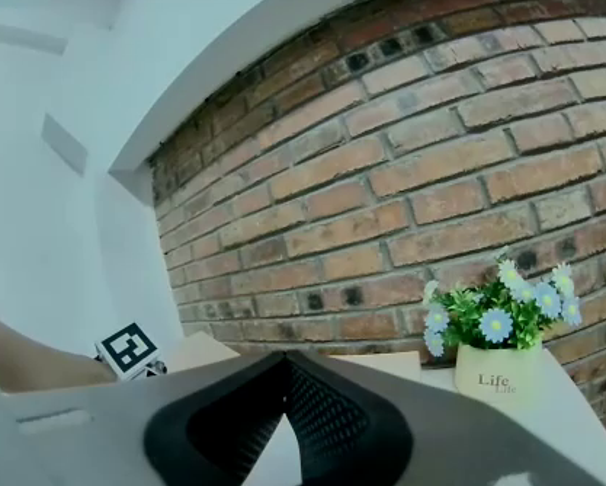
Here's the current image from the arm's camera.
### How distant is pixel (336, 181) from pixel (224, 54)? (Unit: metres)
0.344m

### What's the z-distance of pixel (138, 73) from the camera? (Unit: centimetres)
43.3cm

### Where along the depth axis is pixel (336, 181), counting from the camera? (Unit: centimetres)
38.5cm

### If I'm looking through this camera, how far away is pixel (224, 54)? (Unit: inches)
13.6in

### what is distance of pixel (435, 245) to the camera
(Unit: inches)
12.6in

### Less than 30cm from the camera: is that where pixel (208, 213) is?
no

